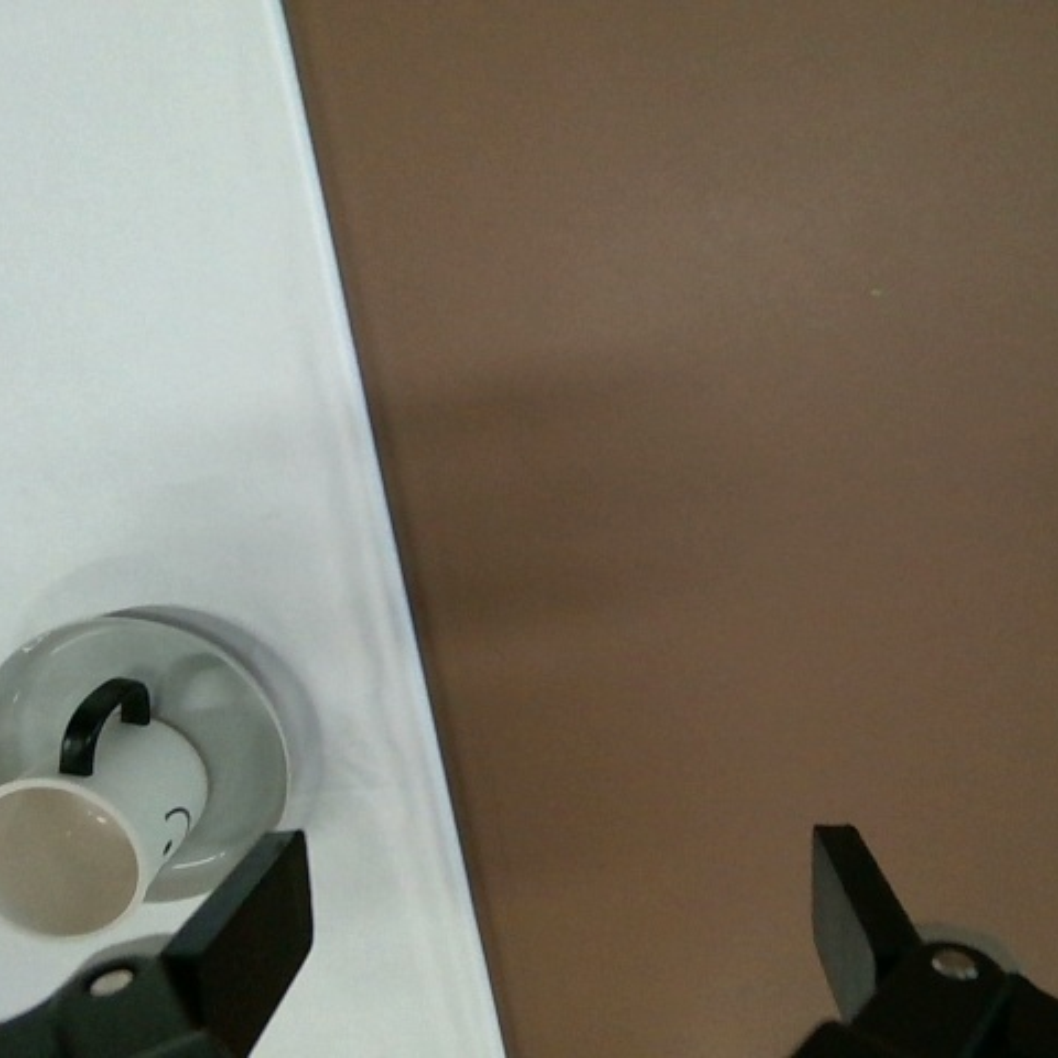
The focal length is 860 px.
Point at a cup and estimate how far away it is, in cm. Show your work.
Location: (71, 838)
Edges: (38, 768), (148, 882)
Span in the image = √((148 - 38)² + (882 - 768)²) = 158 px
Real span ≈ 8.1 cm
Distance from the camera = focal length · real span / span in the image = 860 · 8.1 / 158 = 44.1 cm
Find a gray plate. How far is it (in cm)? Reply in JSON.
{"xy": [203, 693], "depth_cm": 50.6}
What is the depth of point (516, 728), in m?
0.520
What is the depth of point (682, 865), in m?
0.542
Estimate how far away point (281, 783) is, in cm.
51.9
